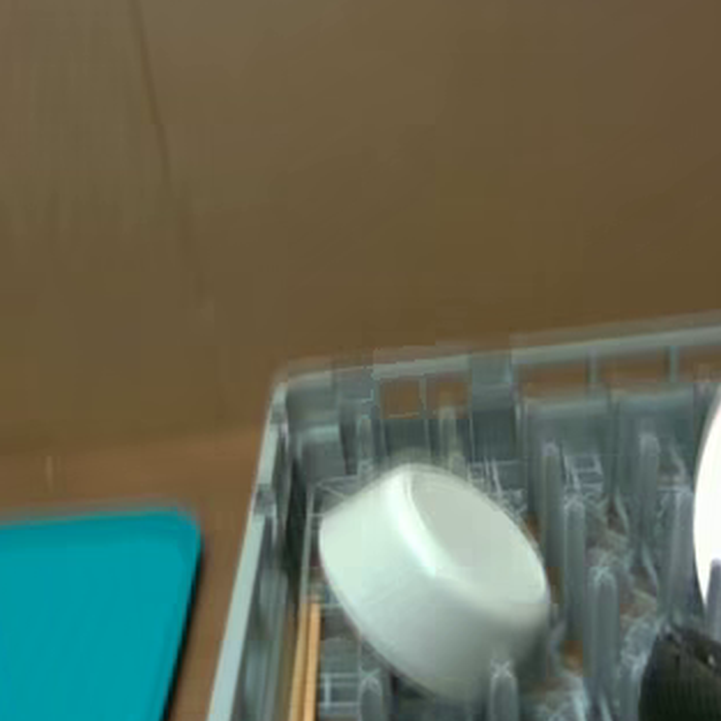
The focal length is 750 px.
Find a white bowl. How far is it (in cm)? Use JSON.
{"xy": [434, 567], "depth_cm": 31.8}
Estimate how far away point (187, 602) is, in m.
0.489
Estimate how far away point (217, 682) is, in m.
0.302
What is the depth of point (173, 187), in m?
0.616
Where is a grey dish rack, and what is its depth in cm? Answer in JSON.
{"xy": [560, 415], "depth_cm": 51.6}
